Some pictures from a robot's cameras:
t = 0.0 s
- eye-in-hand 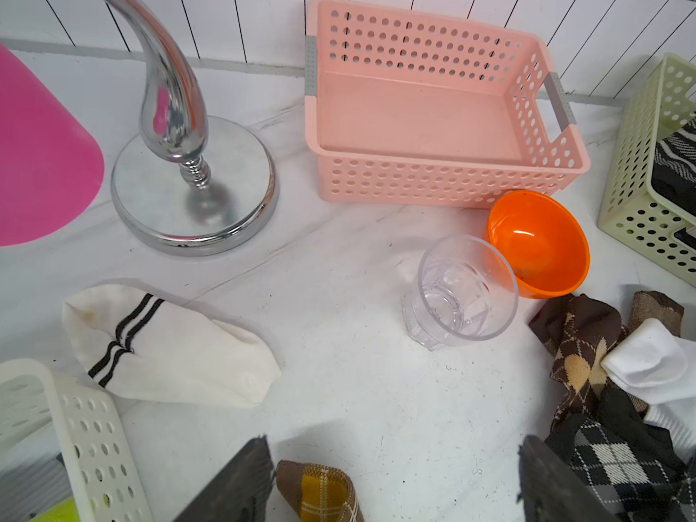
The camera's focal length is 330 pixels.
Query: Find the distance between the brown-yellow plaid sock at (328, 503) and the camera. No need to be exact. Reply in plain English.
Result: Its depth is about 233 mm.
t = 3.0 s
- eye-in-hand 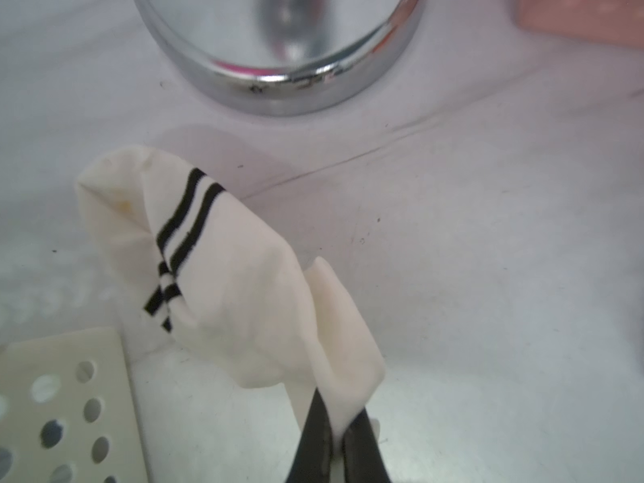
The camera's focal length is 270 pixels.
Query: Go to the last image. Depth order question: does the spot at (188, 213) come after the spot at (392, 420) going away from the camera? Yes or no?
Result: No.
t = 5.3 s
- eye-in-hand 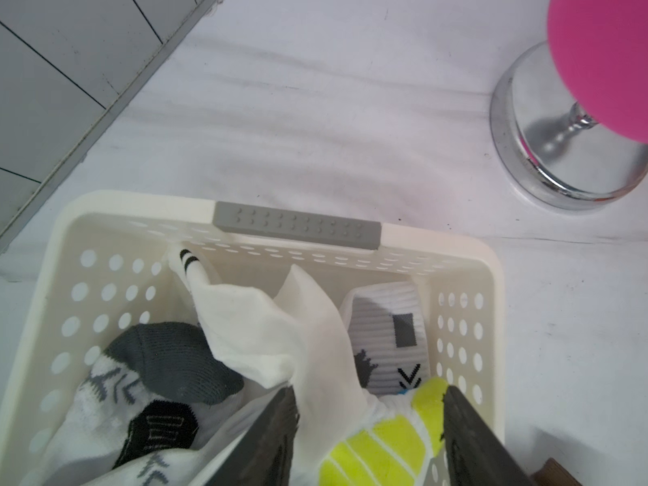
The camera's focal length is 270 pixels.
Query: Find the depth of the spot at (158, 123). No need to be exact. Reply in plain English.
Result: I'd say 224 mm.
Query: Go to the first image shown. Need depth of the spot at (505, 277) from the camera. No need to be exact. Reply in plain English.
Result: I'd estimate 259 mm.
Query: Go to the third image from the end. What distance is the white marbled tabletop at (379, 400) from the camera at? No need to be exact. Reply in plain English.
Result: Approximately 293 mm.
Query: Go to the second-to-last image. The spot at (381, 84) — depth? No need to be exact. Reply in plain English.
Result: Around 132 mm.
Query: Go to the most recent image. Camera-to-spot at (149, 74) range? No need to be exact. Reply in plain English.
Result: Roughly 231 mm.
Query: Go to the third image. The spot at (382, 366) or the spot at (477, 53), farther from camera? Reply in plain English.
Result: It would be the spot at (477, 53).
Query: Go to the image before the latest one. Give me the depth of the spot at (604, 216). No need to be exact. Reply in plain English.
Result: Close to 122 mm.
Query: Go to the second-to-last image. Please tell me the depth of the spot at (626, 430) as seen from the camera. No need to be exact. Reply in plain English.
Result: I'd say 116 mm.
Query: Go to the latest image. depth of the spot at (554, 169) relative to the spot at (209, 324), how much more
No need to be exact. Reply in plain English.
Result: 62 mm behind.
